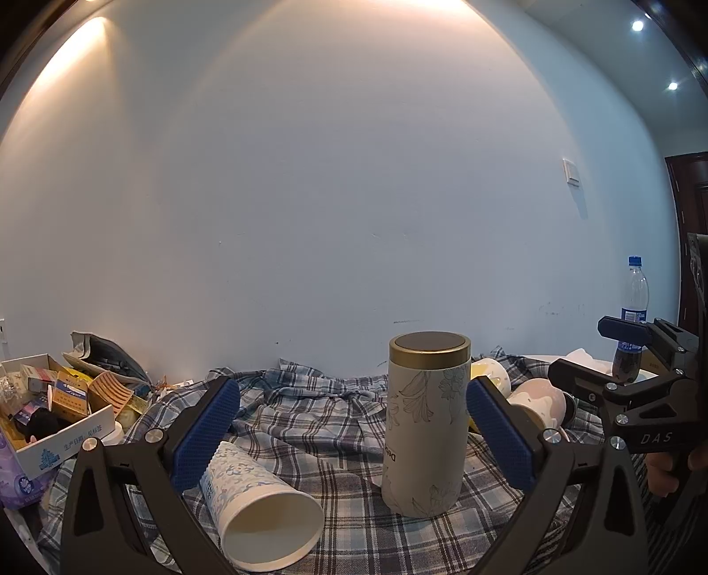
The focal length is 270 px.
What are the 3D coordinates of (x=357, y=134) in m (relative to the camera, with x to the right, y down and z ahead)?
(0.009, -0.353, 0.512)

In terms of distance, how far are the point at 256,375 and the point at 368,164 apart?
18.82 inches

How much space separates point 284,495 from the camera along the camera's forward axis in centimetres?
15.0

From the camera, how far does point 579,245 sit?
686 millimetres

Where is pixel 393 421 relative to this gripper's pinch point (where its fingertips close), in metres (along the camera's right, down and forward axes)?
(0.032, 0.064, 0.071)

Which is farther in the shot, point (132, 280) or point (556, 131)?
point (556, 131)

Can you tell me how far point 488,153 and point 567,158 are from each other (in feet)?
1.455

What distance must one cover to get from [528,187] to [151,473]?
87.5cm

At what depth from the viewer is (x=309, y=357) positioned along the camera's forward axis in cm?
54.2

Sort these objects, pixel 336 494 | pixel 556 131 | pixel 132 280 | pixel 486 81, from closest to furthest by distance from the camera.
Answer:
pixel 336 494, pixel 132 280, pixel 486 81, pixel 556 131

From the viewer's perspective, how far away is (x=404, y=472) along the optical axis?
7.58 inches

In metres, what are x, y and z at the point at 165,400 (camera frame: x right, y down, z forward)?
(-0.259, 0.140, 0.290)

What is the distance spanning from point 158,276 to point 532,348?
3.195ft

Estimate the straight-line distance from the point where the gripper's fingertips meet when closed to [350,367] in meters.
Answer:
0.445

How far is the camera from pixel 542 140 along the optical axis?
62.1 centimetres

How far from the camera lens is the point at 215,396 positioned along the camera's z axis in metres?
0.092

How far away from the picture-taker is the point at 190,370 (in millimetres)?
492

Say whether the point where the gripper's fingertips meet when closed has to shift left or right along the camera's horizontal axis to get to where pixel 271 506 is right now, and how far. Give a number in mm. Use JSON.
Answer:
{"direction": "left", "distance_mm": 66}

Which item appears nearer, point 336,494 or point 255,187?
point 336,494

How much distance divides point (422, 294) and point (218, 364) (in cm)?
45.9

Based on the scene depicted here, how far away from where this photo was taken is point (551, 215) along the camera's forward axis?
644 millimetres

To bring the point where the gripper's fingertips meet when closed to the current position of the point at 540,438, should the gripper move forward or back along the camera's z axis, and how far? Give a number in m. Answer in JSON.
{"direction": "back", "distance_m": 0.068}

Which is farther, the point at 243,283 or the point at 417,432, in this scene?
the point at 243,283

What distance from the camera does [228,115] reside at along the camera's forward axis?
0.449 m

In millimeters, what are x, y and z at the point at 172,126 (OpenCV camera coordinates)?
(-409, -389, 422)

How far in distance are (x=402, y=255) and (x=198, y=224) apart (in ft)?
1.409

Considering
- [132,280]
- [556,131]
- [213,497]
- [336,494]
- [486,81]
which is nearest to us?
[213,497]
